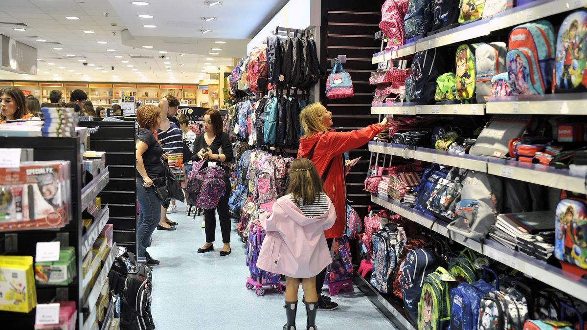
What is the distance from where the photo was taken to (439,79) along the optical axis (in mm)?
3221

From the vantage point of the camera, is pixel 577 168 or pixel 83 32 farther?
pixel 83 32

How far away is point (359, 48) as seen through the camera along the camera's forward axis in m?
4.91

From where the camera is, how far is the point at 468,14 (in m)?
2.85

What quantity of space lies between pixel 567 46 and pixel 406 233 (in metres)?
2.36

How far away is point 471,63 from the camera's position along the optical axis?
2.84 metres

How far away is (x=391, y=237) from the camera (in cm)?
391

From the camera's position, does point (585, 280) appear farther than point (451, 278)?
No

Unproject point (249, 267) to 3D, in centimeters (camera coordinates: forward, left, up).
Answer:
(480, 44, -102)

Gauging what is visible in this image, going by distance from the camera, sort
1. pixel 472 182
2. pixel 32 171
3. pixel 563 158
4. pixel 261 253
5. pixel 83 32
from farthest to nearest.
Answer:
pixel 83 32 > pixel 261 253 > pixel 472 182 > pixel 563 158 > pixel 32 171

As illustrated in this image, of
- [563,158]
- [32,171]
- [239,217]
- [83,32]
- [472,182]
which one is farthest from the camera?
[83,32]

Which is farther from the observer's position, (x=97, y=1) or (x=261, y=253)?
(x=97, y=1)

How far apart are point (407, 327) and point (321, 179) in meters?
1.24

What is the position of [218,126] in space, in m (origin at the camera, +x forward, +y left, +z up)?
(5.96, 0.92, 0.47)

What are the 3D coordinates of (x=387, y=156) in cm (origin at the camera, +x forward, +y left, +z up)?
(497, -96, 9)

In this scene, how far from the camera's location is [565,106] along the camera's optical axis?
80.0 inches

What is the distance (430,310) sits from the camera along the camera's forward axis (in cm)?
308

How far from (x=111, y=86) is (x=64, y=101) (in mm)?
3559

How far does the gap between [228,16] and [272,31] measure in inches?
106

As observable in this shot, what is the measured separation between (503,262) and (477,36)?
4.09ft

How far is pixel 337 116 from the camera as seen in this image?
492cm

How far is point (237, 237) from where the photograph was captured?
22.4 feet

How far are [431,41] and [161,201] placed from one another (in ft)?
10.7
